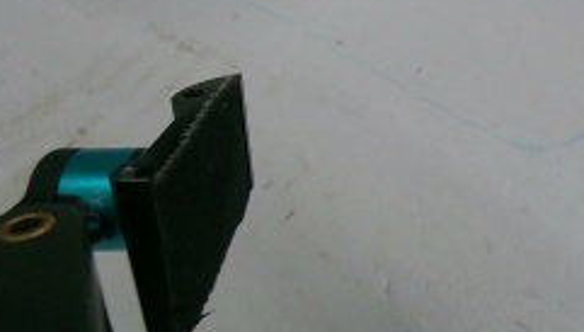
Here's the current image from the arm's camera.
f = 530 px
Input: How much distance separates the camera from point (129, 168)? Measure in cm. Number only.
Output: 8
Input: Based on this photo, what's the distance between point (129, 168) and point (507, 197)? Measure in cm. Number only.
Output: 15
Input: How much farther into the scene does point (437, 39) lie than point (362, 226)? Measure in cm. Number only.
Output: 5
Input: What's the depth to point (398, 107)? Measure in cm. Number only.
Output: 21
